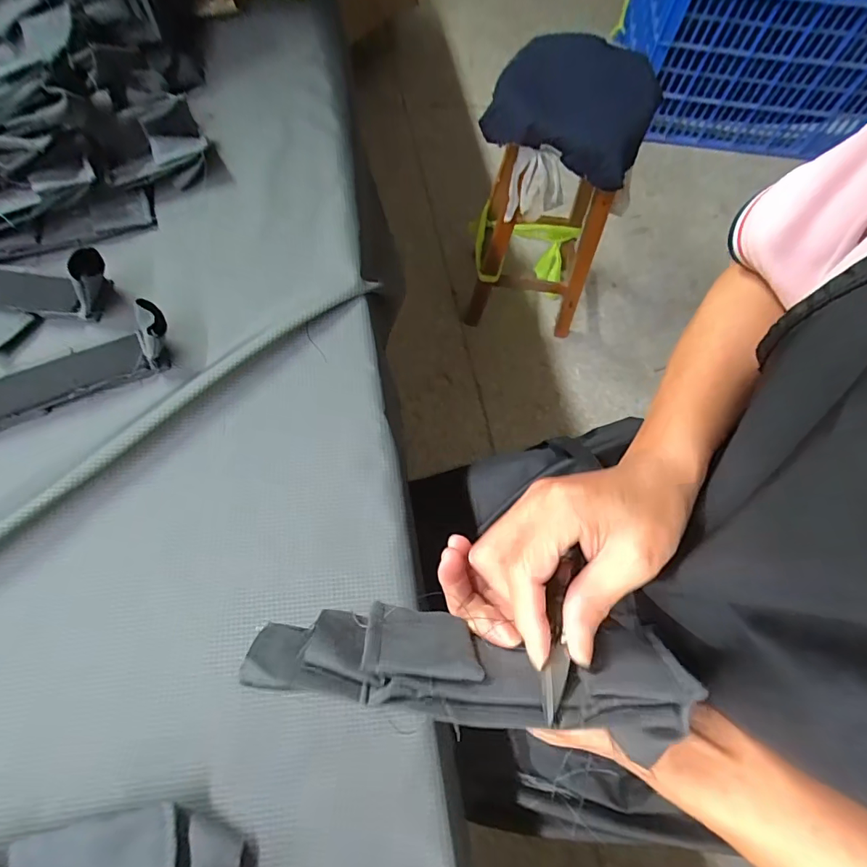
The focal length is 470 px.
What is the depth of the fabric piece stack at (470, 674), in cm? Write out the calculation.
Endpoints: (261, 630), (691, 715)
Actual size ≈ 19.8 cm
Size in the image = √((691 - 261)² + (715 - 630)²) = 438 px
Depth = focal length × actual size / size in the image = 470 × 19.8 / 438 = 21.2 cm
